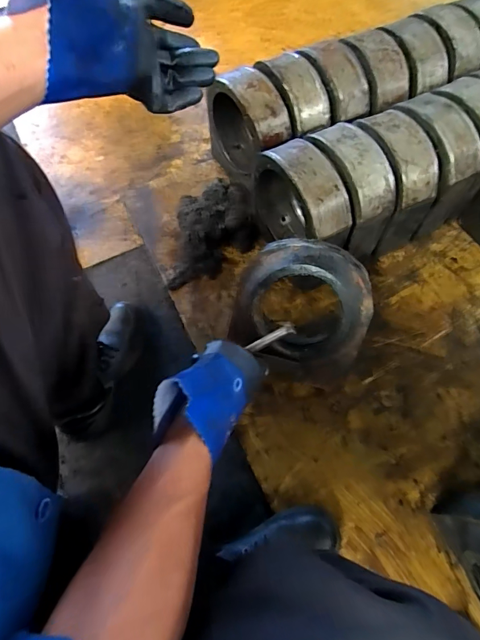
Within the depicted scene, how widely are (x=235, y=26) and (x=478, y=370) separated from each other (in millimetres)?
1296

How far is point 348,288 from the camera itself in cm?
58.7

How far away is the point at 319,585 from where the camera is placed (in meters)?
0.245

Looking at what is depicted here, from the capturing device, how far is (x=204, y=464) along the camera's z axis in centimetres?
33.4

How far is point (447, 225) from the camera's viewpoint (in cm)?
90.2

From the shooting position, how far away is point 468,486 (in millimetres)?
657

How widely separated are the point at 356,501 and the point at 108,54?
0.719m

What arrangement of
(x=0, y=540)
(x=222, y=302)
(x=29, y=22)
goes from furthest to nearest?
(x=222, y=302)
(x=29, y=22)
(x=0, y=540)

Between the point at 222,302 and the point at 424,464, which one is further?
the point at 222,302

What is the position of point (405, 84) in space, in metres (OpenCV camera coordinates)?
(0.357, -0.508, 0.819)

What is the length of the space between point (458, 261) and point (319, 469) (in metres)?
0.569

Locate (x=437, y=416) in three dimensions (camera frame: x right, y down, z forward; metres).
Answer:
(0.369, 0.181, 0.708)

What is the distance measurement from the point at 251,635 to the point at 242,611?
0.064 feet

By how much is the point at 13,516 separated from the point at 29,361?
0.532 feet

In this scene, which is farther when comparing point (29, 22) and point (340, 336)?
point (340, 336)

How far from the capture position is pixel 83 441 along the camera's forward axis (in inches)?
28.27

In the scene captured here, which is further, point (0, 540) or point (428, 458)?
point (428, 458)

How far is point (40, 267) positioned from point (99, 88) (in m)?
0.193

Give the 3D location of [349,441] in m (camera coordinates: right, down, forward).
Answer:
(0.201, 0.223, 0.694)

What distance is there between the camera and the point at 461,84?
767 mm

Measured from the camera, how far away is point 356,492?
654mm

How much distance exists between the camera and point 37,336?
403mm

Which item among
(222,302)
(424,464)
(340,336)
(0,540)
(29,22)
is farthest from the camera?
(222,302)
